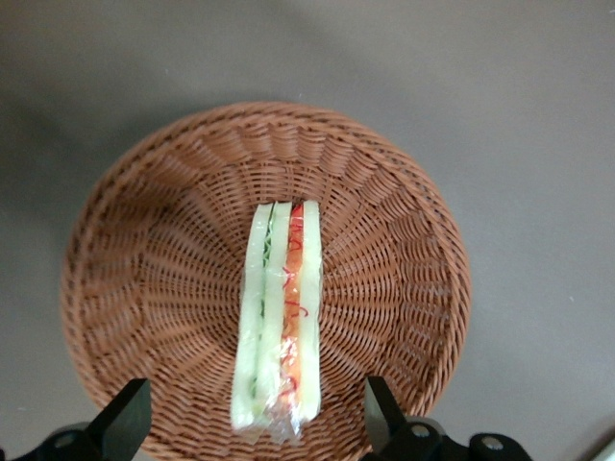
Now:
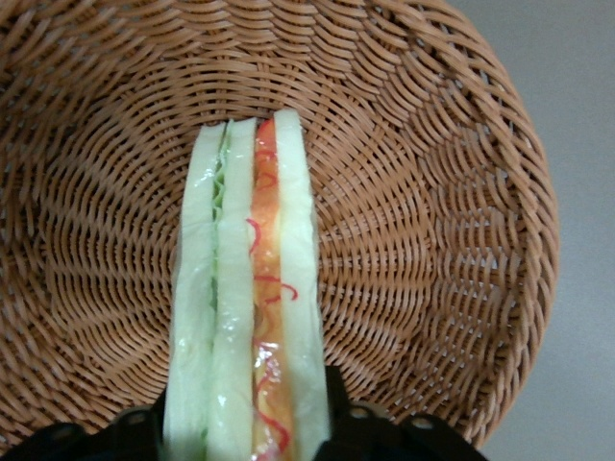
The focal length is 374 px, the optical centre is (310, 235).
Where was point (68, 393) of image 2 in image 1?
[156, 380]
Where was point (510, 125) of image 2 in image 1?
[439, 213]
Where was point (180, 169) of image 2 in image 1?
[237, 234]
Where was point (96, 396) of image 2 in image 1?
[172, 384]
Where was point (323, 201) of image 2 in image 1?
[327, 253]
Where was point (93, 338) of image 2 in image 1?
[172, 344]
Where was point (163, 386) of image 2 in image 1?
[218, 378]
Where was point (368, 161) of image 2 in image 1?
[356, 227]
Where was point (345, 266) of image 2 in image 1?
[342, 294]
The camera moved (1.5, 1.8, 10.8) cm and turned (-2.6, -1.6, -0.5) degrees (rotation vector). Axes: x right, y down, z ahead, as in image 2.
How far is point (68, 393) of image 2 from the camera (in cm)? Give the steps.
Match in image 1: (156, 380)
Lens distortion: small
Corrected for the turn = (156, 380) rotated by (2.6, 1.6, 0.5) degrees = (169, 358)
Shift in x = 169 − 68 = 101 px
Pixels from centre = 169 − 310 = -141 px
Depth = (focal length × move right − pixels from centre × move ahead) / shift = (374 × 1.5 − (-141) × 10.8) / 101 = (561 − (-1522.8)) / 101 = 2083.8 / 101 = 20.6 cm
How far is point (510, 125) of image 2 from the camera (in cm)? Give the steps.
Match in image 1: (439, 213)
Lens distortion: small
Corrected for the turn = (439, 213) rotated by (2.6, 1.6, 0.5) degrees = (452, 197)
Shift in y = 197 − 125 = 72 px
Pixels from centre = 197 − 235 = -38 px
Depth = (focal length × move down − pixels from centre × move ahead) / shift = (374 × 1.8 − (-38) × 10.8) / 72 = (673.2 − (-410.4)) / 72 = 1083.6 / 72 = 15.0 cm
